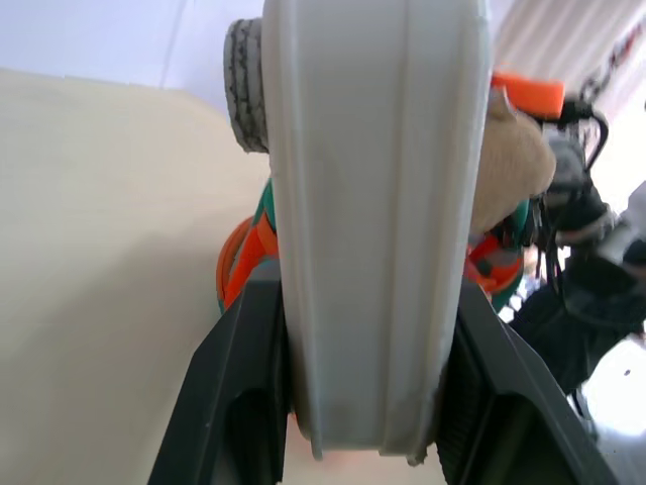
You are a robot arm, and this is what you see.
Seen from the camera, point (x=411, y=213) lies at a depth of 5.8 cm.
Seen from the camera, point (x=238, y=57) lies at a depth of 6.7 cm.
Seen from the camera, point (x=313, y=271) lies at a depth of 6.1 cm.
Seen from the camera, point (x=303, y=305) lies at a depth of 6.2 cm.
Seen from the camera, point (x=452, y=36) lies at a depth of 5.5 cm.
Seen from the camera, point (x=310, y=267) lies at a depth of 6.1 cm.
